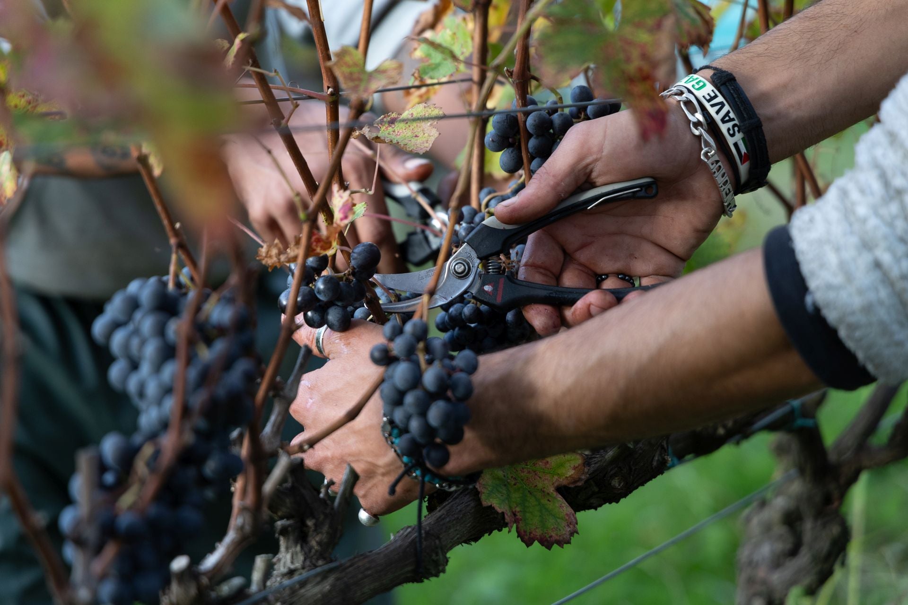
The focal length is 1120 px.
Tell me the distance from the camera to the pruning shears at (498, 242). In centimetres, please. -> 70.8cm.
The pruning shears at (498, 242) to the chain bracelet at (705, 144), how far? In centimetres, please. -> 17.1cm.
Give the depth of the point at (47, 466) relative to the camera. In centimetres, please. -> 101.4cm.
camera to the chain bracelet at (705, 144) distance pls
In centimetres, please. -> 76.7cm.
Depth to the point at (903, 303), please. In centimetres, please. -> 51.3cm.
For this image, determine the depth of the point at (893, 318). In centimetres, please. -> 51.4cm.
